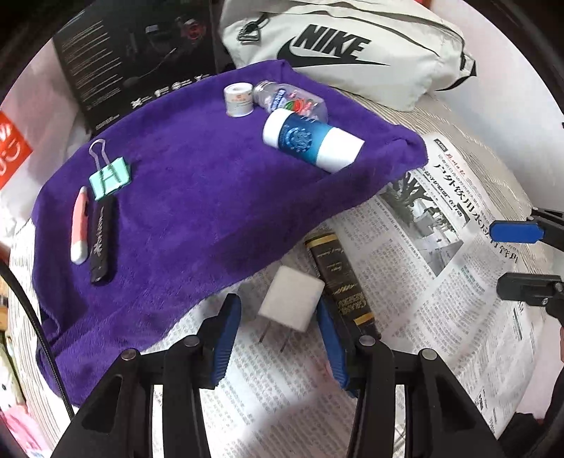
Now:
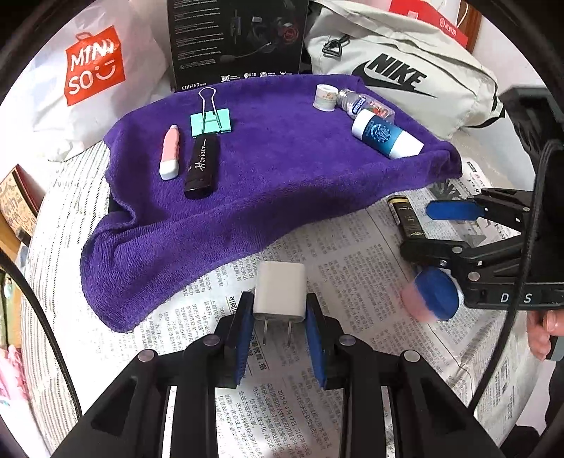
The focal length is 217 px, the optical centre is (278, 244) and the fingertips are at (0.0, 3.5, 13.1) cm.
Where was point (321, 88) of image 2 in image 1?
[229, 91]
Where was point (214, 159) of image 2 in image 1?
[110, 232]
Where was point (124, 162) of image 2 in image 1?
[43, 254]
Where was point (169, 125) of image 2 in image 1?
[78, 189]
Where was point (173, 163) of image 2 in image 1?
[80, 246]
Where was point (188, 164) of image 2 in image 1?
[92, 243]
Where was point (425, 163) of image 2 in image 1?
[369, 167]
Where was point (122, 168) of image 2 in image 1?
[43, 263]
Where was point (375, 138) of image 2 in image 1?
[293, 148]
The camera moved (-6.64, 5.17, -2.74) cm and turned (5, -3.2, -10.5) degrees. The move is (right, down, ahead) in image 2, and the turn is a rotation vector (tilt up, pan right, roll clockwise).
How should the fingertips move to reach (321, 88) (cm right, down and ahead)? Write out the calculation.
In image 1: (229, 91)
Lens distortion: too large to triangulate
Depth ≈ 21.9 cm
Right of the camera ≈ 5.5 cm
Down from the camera ≈ -19.8 cm
Offset = (right, down, depth) − fingertips = (5.5, -19.8, 21.9) − (0.0, 3.5, 13.1) = (5.5, -23.3, 8.8) cm
Would the fingertips close on that exact spot? no
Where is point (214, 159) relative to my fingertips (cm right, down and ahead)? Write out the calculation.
In image 1: (110, 232)
Lens distortion: too large to triangulate
Depth ≈ 16.7 cm
Right of the camera ≈ -5.4 cm
Down from the camera ≈ -7.1 cm
Offset = (right, down, depth) − fingertips = (-5.4, -7.1, 16.7) − (0.0, 3.5, 13.1) = (-5.4, -10.6, 3.6) cm
Would the fingertips close on that exact spot? no
